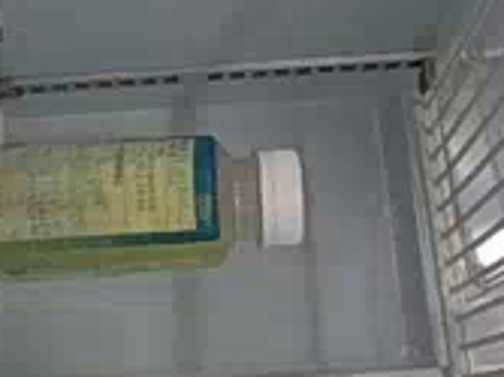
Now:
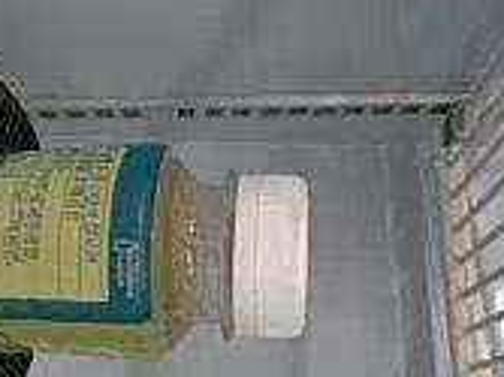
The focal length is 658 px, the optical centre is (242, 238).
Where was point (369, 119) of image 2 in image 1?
[361, 74]
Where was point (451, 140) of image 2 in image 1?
[426, 87]
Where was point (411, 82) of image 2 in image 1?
[390, 45]
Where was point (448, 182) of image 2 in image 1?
[424, 120]
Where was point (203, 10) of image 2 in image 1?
out of view
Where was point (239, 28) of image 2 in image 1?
[259, 8]
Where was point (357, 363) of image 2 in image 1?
[360, 268]
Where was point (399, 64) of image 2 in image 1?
[382, 30]
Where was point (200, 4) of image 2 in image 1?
out of view
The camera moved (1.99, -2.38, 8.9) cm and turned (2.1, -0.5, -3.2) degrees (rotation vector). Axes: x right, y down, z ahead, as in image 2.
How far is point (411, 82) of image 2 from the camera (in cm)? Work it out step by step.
Match in image 1: (390, 45)
Lens distortion: small
With the camera's turn undone = (390, 45) rotated by (-2.1, 0.5, 3.2) degrees = (404, 79)
Shift in x = 404 − 411 = -7 px, too small to triangulate
Depth ≈ 31.1 cm
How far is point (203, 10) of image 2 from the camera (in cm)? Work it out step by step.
Match in image 1: out of view, so can't triangulate
Depth ≈ 25.8 cm
